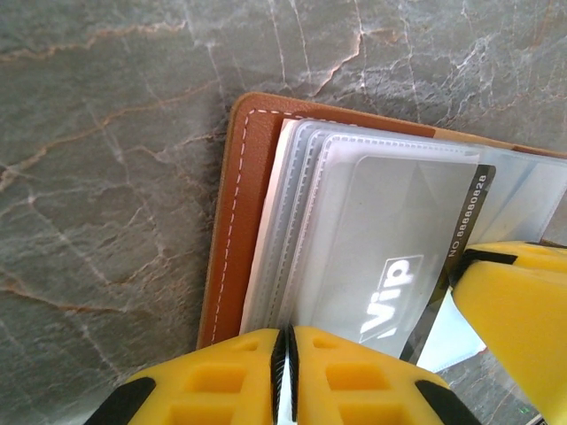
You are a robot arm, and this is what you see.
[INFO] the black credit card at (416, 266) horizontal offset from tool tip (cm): 4.1 to the right
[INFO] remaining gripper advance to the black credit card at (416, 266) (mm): 21
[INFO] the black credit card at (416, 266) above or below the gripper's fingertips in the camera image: above
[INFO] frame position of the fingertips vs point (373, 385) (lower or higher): higher
